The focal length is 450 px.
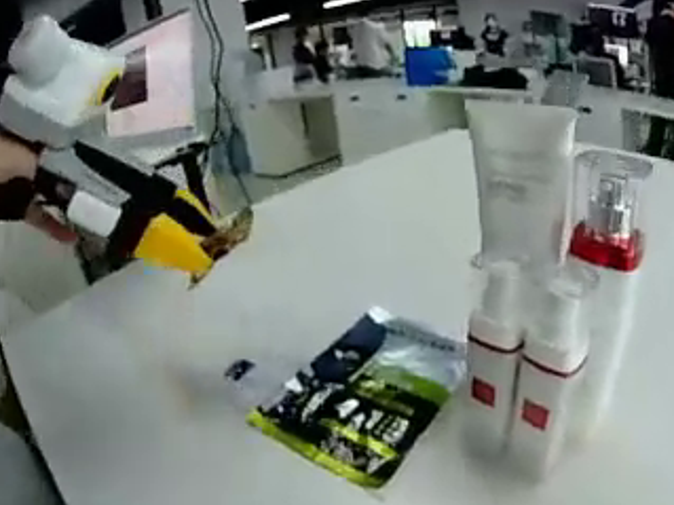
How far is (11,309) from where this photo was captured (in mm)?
1146

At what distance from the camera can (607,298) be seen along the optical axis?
192 millimetres

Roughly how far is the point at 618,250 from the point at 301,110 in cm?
395.4

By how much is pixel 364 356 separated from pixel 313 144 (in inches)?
153.22

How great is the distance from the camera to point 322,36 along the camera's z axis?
17.199 feet

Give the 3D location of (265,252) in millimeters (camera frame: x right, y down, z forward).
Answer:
(-93, -1, 577)

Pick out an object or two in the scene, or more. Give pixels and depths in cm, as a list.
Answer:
- bottles (535, 345): 18.9 cm

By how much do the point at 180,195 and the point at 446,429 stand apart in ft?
0.830

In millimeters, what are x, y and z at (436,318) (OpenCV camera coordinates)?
(87, 56, 382)

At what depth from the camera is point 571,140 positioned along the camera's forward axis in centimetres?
20.3

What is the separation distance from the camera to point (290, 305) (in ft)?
1.439

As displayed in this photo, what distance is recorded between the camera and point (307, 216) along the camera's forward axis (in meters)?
0.678

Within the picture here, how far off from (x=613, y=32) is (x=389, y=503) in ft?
17.508

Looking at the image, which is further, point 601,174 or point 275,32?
point 275,32

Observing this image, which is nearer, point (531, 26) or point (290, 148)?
point (290, 148)

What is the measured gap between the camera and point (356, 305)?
420 millimetres

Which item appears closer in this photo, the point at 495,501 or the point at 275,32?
the point at 495,501

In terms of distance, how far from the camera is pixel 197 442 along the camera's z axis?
28.2 cm
